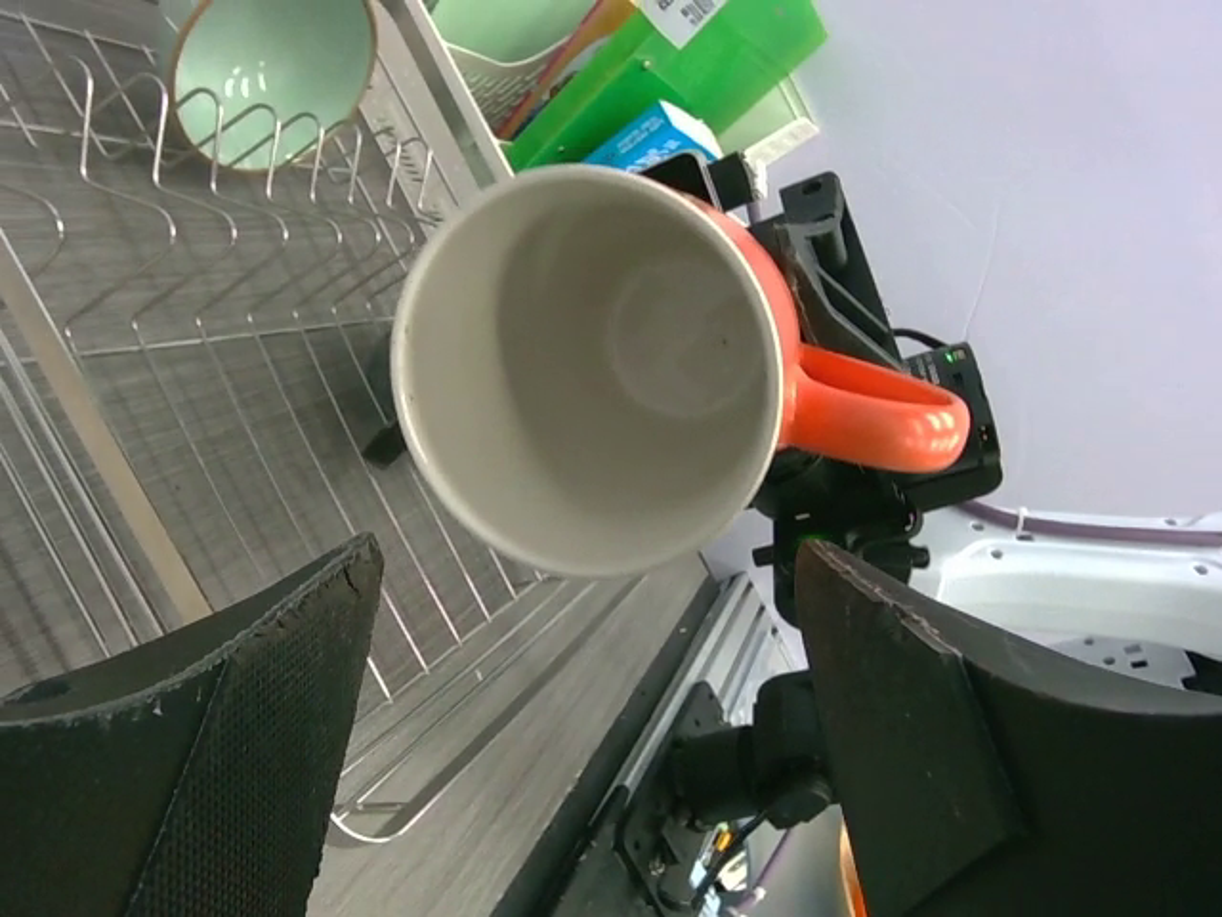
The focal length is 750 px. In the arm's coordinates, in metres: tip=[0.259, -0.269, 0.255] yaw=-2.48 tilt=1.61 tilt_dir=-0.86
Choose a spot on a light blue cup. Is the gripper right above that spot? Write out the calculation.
Light blue cup: pixel (277, 62)
Going straight down, the gripper lands at: (584, 559)
Error right in the picture ≈ -0.092 m
Error up in the picture ≈ 0.346 m
Picture right, in the arm's axes = (cos(yaw), sin(yaw)) = (cos(-2.48), sin(-2.48)) = (-0.789, -0.614)
Picture up, in the arm's axes = (-sin(yaw), cos(yaw)) = (0.614, -0.789)
Move = error right × picture right + error up × picture up = -0.092 × (-0.789, -0.614) + 0.346 × (0.614, -0.789) = (0.285, -0.217) m
Target = tip + move = (0.259, -0.269) + (0.285, -0.217) = (0.544, -0.486) m
Length of the move = √(0.285² + (-0.217)²) = 0.358 m
Lined up (within 0.02 m)? 0.358 ≥ 0.02, so no
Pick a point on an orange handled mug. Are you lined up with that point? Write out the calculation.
Orange handled mug: pixel (604, 373)
Going straight down, the gripper lands at: (584, 559)
Error right in the picture ≈ 0.004 m
Error up in the picture ≈ 0.060 m
Picture right, in the arm's axes = (cos(yaw), sin(yaw)) = (cos(-2.48), sin(-2.48)) = (-0.789, -0.614)
Picture up, in the arm's axes = (-sin(yaw), cos(yaw)) = (0.614, -0.789)
Move = error right × picture right + error up × picture up = 0.004 × (-0.789, -0.614) + 0.060 × (0.614, -0.789) = (0.034, -0.050) m
Target = tip + move = (0.259, -0.269) + (0.034, -0.050) = (0.293, -0.319) m
Length of the move = √(0.034² + (-0.050)²) = 0.060 m
Lined up (within 0.02 m)? 0.060 ≥ 0.02, so no
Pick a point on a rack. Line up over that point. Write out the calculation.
Rack: pixel (197, 314)
Going straight down, the gripper lands at: (584, 559)
Error right in the picture ≈ -0.047 m
Error up in the picture ≈ 0.232 m
Picture right, in the arm's axes = (cos(yaw), sin(yaw)) = (cos(-2.48), sin(-2.48)) = (-0.789, -0.614)
Picture up, in the arm's axes = (-sin(yaw), cos(yaw)) = (0.614, -0.789)
Move = error right × picture right + error up × picture up = -0.047 × (-0.789, -0.614) + 0.232 × (0.614, -0.789) = (0.180, -0.154) m
Target = tip + move = (0.259, -0.269) + (0.180, -0.154) = (0.439, -0.423) m
Length of the move = √(0.180² + (-0.154)²) = 0.237 m
Lined up before moving (within 0.02 m)? 0.237 ≥ 0.02, so no
